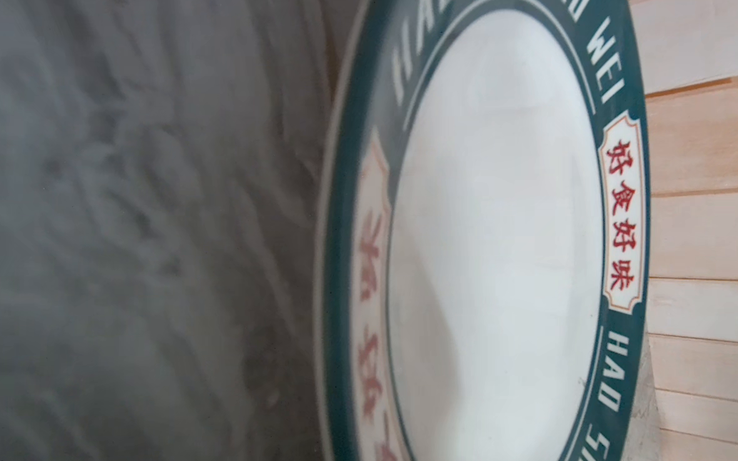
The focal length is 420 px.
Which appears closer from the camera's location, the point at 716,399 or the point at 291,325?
the point at 291,325

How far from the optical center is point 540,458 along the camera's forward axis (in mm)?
137

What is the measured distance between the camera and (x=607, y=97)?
0.151 m

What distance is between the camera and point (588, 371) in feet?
0.537

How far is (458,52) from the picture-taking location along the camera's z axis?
94 mm

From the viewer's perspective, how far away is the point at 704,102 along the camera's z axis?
199mm

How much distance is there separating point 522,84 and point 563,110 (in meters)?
0.030

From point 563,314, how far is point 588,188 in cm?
4.9

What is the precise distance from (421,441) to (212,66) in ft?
0.268

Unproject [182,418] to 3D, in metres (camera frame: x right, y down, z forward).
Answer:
(-0.027, 0.026, 0.066)

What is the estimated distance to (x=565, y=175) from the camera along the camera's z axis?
14.4cm

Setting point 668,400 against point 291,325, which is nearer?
point 291,325

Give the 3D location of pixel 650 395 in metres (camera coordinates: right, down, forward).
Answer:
(0.246, 0.136, 0.323)

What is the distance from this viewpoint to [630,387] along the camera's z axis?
0.560 feet

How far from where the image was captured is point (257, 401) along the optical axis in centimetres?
7.4

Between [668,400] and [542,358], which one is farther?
[668,400]

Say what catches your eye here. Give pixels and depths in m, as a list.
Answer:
- plate (491, 266): 0.116 m
